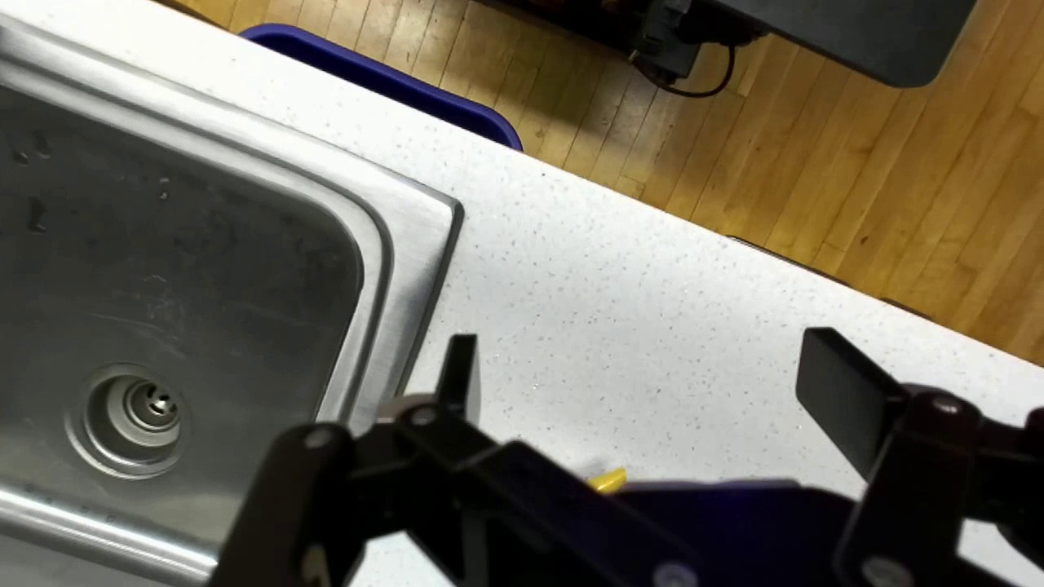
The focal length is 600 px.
Question: Estimate the drain seen at (128, 426)'s real width, not how big it looks in the image. Report lengths in millimetres. Tell me briefly.
Answer: Maybe 99 mm.

Question: What is the depth value of the drain seen at (128, 426)? Report lengths in millimetres. Tell me briefly.
Answer: 559 mm.

